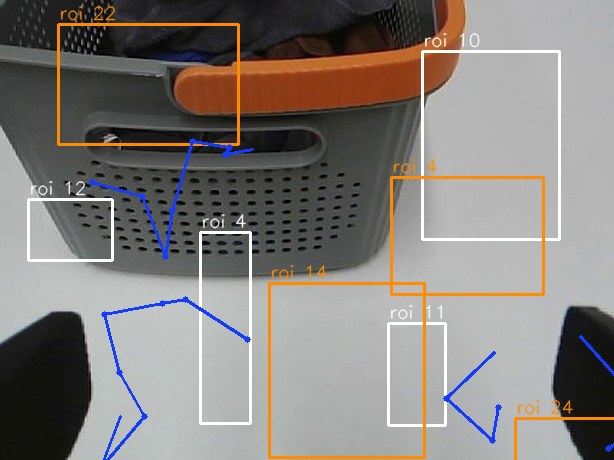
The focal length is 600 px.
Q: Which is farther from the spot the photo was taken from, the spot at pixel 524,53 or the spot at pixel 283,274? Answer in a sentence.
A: Between the spot at pixel 524,53 and the spot at pixel 283,274, the greater distance from the camera belongs to the spot at pixel 524,53.
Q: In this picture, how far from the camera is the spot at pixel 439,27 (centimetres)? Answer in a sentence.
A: The image puts the spot at pixel 439,27 at a depth of 30.2cm.
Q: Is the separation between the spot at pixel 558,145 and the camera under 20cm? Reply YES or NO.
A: NO
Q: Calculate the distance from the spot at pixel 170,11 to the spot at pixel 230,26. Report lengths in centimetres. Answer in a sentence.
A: A string stretched from the spot at pixel 170,11 to the spot at pixel 230,26 would measure 4.3cm.
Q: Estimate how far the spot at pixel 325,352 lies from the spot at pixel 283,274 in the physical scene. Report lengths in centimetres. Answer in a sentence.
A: The estimated distance from the spot at pixel 325,352 to the spot at pixel 283,274 is 6.4cm.
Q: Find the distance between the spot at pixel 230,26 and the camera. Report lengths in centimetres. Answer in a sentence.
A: The image puts the spot at pixel 230,26 at a depth of 42.7cm.
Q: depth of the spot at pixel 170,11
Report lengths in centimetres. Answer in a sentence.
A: In camera coordinates, the spot at pixel 170,11 has a depth of 42.0cm.
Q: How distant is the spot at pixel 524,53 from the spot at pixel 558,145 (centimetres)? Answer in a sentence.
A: From the spot at pixel 558,145 to the spot at pixel 524,53 it is 13.2cm.
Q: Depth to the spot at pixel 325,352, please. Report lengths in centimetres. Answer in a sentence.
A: Looking through the camera, the spot at pixel 325,352 is about 38.5cm away.
